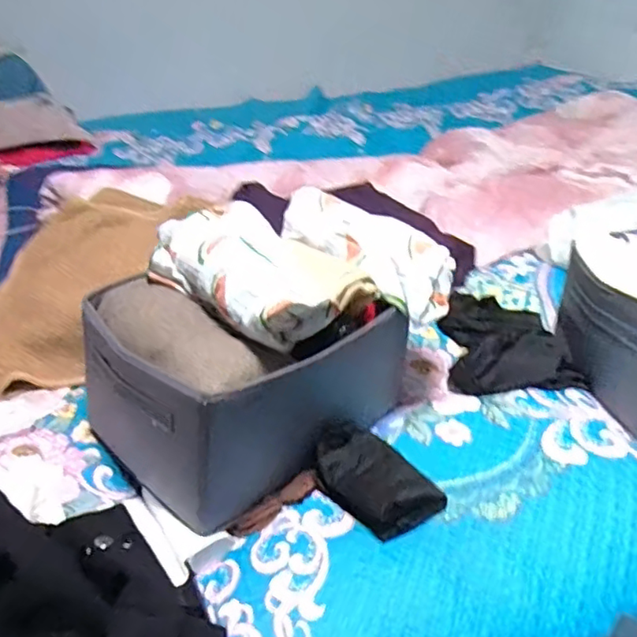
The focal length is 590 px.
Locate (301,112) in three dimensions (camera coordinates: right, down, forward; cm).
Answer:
(-5.5, -66.1, 190.7)

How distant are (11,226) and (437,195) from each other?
867 millimetres

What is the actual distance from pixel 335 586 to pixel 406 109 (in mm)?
1760

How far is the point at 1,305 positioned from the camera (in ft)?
2.779

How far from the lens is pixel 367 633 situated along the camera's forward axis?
0.551 meters

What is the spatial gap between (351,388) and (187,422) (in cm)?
23.0

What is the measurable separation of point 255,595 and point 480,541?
9.69 inches

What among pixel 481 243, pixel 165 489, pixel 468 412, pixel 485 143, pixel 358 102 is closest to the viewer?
pixel 165 489

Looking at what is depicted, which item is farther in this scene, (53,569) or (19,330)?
(19,330)

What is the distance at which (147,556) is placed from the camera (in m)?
0.564

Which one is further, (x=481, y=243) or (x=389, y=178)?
(x=389, y=178)

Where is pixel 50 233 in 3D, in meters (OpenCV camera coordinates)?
(-0.422, -0.134, 0.924)

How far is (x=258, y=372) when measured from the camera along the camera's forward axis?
1.995 ft

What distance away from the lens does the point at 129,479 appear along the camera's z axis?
71.4 cm

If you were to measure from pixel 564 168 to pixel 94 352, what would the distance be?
1.216 meters

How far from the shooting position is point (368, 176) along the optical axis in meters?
1.367

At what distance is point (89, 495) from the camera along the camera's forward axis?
27.06 inches

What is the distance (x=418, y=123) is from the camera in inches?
73.81

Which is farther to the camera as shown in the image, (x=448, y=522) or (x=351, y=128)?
(x=351, y=128)

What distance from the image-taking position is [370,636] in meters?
0.550

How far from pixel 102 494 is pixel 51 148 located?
130.2cm

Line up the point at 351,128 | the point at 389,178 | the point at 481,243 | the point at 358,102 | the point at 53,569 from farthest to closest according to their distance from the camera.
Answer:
the point at 358,102 → the point at 351,128 → the point at 389,178 → the point at 481,243 → the point at 53,569

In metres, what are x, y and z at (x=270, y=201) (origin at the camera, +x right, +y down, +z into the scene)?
(-0.095, -0.232, 1.174)
